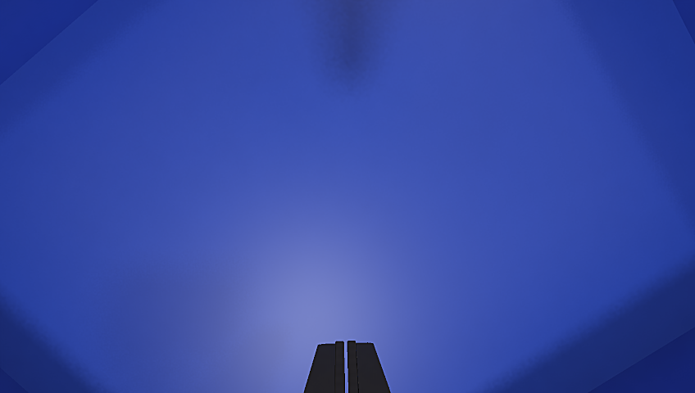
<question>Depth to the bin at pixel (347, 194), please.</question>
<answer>188 mm</answer>
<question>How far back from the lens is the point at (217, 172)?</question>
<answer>184 mm</answer>
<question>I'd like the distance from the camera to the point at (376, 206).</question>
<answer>190 mm</answer>
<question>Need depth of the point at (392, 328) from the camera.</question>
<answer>205 mm</answer>
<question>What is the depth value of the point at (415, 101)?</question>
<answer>179 mm</answer>
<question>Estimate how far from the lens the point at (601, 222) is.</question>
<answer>196 mm</answer>
